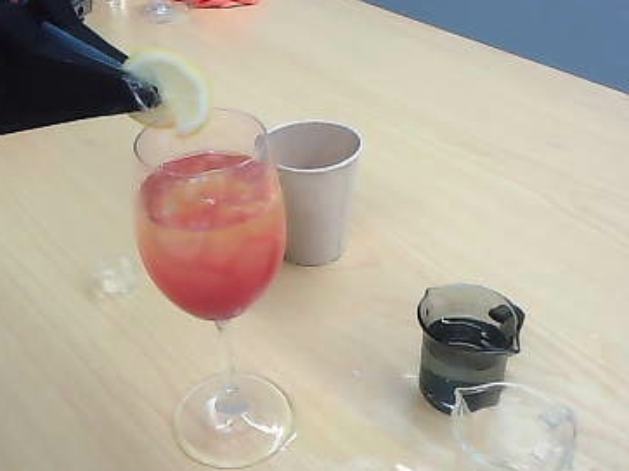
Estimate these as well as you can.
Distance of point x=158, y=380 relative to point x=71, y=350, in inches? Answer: 2.8 inches
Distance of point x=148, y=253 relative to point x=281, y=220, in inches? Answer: 2.7 inches
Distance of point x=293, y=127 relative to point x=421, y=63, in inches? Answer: 13.5 inches
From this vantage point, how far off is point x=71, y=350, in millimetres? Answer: 542 millimetres
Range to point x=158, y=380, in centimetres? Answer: 51.9 centimetres
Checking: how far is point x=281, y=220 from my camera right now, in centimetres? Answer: 39.4 centimetres
